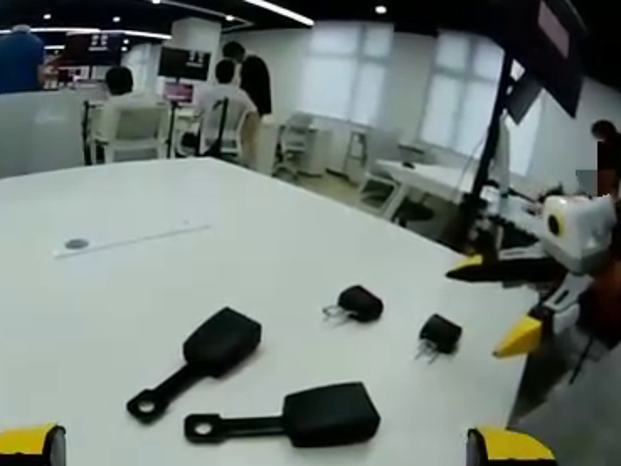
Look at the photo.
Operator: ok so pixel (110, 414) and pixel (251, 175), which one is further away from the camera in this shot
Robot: pixel (251, 175)
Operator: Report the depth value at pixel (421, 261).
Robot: approx. 68.3 centimeters
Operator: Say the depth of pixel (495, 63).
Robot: approx. 367.5 centimeters
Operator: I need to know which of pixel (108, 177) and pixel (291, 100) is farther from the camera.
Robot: pixel (291, 100)
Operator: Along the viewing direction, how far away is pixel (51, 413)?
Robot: approx. 20.3 centimeters
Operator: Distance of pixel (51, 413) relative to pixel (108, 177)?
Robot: approx. 77.4 centimeters
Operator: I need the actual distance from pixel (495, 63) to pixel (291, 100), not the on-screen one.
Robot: approx. 322.8 centimeters
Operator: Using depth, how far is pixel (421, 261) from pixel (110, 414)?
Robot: approx. 60.1 centimeters
